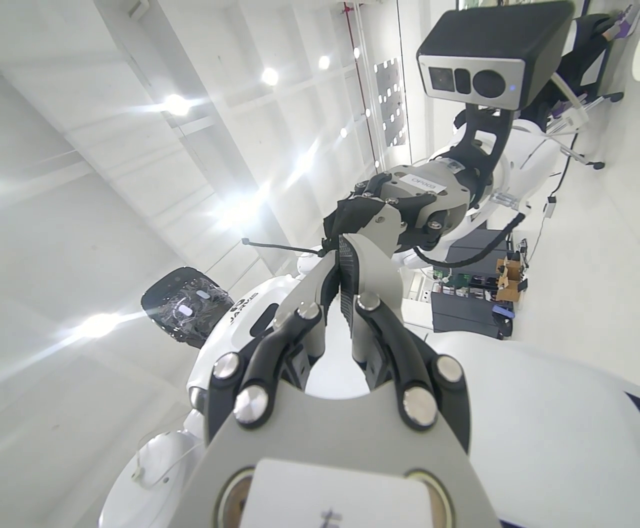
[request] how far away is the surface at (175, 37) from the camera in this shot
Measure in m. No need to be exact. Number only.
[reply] 3.2
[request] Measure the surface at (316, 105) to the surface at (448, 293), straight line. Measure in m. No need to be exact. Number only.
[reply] 5.2
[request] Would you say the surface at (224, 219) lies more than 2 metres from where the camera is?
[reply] Yep
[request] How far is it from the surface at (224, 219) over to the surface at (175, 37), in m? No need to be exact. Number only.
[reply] 2.7
